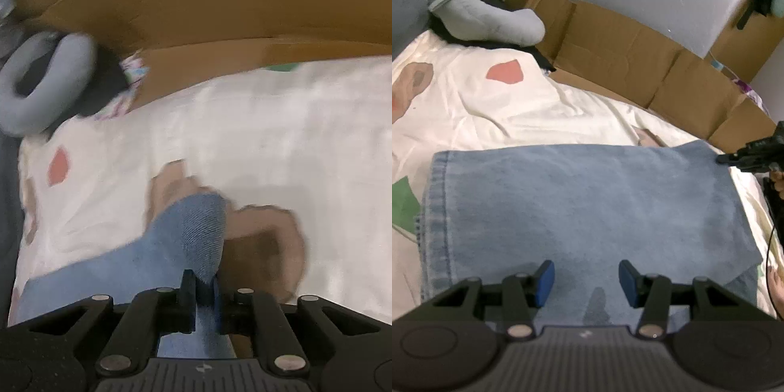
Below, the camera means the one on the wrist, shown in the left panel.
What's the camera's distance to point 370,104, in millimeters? 170
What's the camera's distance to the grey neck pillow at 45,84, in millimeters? 440
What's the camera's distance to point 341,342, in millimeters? 58
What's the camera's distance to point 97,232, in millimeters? 358
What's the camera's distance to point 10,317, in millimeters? 628
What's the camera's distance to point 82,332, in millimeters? 64
